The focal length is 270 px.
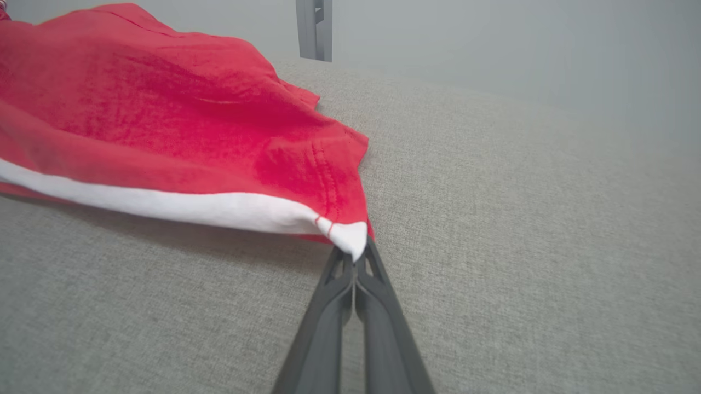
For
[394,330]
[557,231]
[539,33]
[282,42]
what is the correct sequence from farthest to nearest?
[282,42] > [539,33] > [557,231] > [394,330]

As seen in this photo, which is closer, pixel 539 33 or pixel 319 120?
pixel 319 120

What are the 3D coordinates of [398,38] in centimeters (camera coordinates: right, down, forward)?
(9.5, -35.5, 52.9)

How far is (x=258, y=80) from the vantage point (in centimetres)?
16.2

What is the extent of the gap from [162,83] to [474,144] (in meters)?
0.218

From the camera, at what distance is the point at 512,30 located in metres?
0.465

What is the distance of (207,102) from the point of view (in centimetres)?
16.2

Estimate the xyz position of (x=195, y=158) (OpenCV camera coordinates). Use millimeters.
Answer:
(-92, -35, 159)

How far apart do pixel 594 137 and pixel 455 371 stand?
27.1cm

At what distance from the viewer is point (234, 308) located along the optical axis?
119mm

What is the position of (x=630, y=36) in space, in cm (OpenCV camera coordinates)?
(46.2, -29.8, 41.5)

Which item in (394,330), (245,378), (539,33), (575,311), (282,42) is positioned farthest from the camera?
(282,42)

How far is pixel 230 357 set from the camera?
0.107 meters

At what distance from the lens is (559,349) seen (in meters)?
0.117

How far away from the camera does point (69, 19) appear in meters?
0.156

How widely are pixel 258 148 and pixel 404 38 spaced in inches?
19.61

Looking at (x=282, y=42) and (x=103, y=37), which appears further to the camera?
(x=282, y=42)

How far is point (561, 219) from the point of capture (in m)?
0.168

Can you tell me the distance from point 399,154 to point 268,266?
0.122m

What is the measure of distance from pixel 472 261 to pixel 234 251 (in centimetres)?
12.3

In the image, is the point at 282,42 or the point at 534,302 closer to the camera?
the point at 534,302

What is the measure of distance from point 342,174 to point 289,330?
0.250 feet

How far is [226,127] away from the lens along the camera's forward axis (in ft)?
0.562
